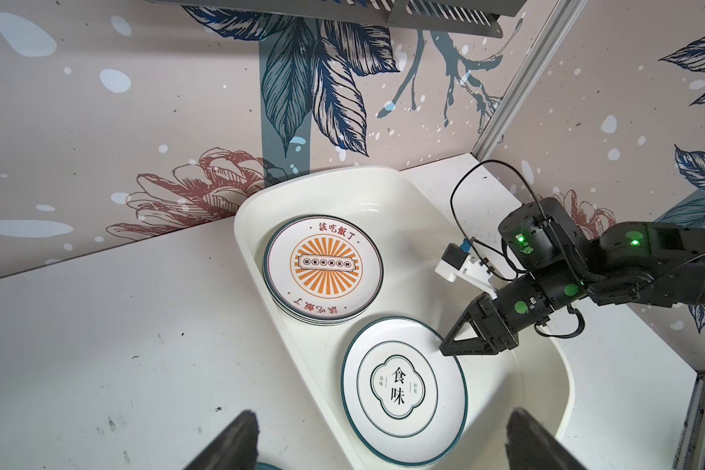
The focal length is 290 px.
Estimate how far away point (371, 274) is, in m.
0.47
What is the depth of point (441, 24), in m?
0.31
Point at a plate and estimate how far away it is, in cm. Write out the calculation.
Position in the image: (402, 385)
Edge pixels: (341, 391), (466, 391)
Size in pixels = 466 - 341 = 125 px
Real size: about 17.8 cm
Distance = focal length * real size / size in pixels = 290 * 17.8 / 125 = 41.3 cm
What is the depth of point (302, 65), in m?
0.41
